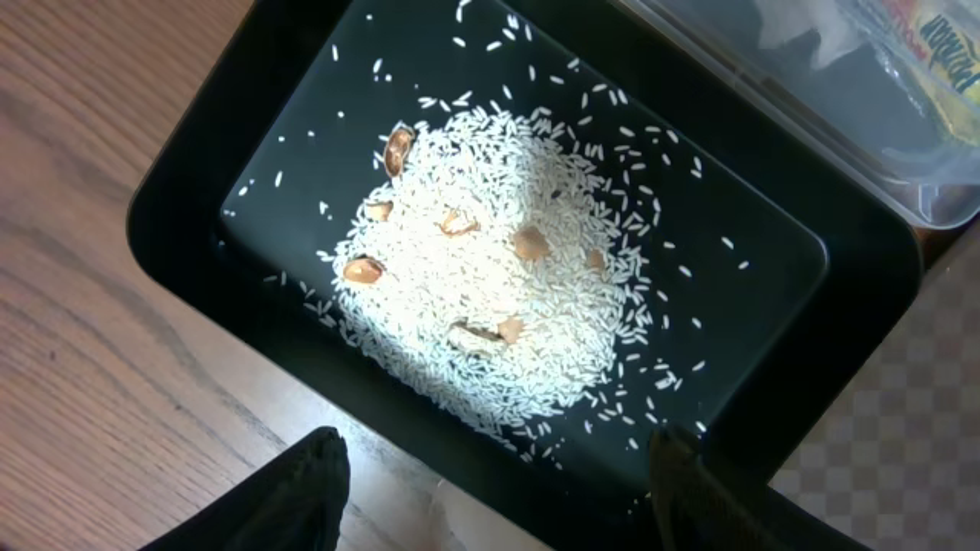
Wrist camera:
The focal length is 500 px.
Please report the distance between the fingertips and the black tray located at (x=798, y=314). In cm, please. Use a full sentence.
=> From the fingertips, the distance to the black tray located at (x=798, y=314) comes to 19.9 centimetres.
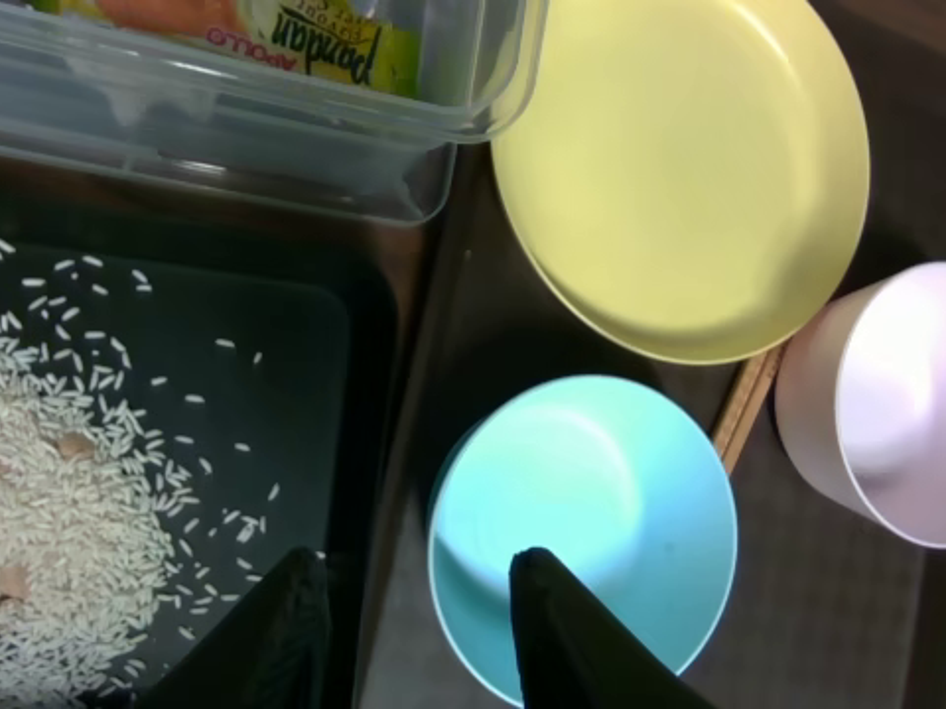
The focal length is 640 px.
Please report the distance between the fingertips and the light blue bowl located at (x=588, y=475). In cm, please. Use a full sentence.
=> From the fingertips, the distance to the light blue bowl located at (x=588, y=475) comes to 19.4 centimetres.
